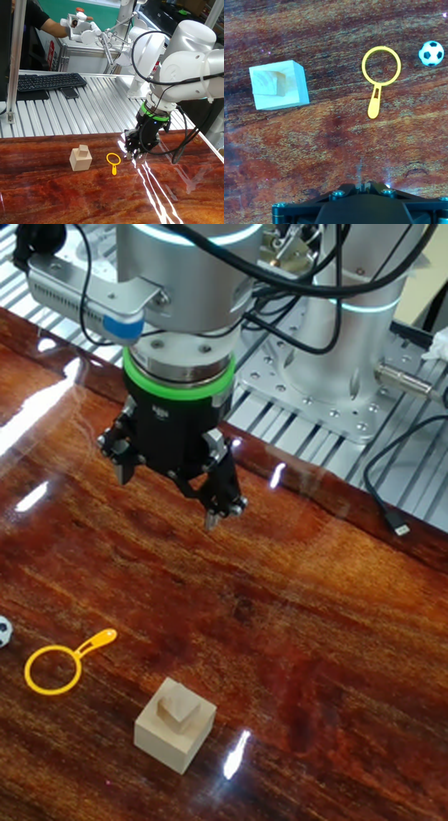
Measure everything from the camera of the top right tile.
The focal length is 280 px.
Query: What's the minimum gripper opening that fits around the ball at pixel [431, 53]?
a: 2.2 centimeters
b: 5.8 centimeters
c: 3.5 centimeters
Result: c
